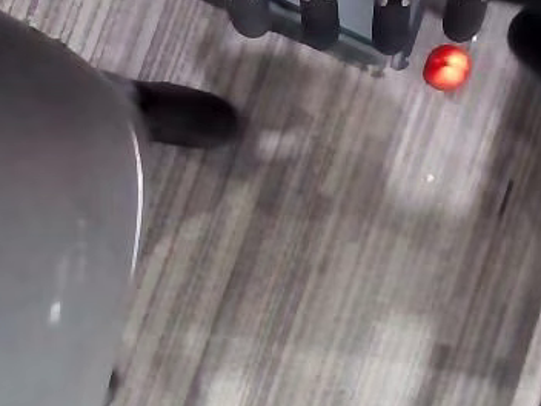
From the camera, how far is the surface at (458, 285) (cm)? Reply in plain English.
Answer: Estimated at 65.2 cm.
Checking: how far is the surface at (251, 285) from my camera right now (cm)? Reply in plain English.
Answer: About 62.1 cm.
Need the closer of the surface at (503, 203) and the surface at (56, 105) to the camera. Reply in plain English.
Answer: That would be the surface at (56, 105).
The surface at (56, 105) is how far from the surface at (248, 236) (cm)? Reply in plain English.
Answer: It comes to 43.8 cm.
